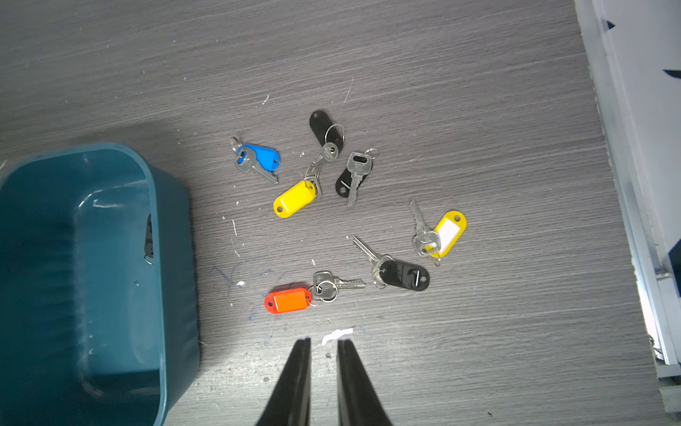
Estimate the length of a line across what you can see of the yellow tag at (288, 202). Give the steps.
True size ≈ 5.2 cm
Edge pixels: (274, 212), (315, 185)
Apparent size = √((315 - 274)² + (212 - 185)²) = 49 px
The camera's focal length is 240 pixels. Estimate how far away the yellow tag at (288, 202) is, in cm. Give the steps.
Distance from the camera = focal length × true size / apparent size = 240 × 5.2 / 49 = 25.5 cm
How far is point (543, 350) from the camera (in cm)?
22.3
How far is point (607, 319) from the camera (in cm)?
21.9
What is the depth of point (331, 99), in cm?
26.2
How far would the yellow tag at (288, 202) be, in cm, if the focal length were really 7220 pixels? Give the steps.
Distance from the camera = focal length × true size / apparent size = 7220 × 5.2 / 49 = 766.2 cm
